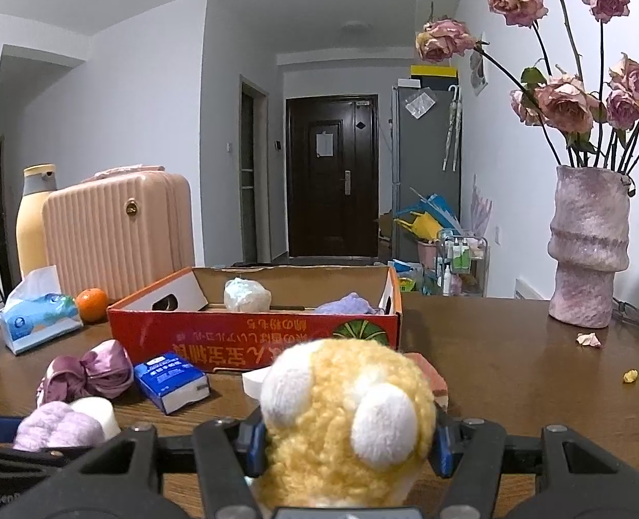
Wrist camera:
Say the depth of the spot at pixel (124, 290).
Somewhere near 0.62 m.
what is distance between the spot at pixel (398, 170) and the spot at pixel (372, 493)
It comes to 3.05 m.
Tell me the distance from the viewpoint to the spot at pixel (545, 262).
Looks like 1.14 m.
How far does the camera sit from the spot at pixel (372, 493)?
Somewhere near 0.09 m.
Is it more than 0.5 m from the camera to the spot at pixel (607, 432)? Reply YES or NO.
NO
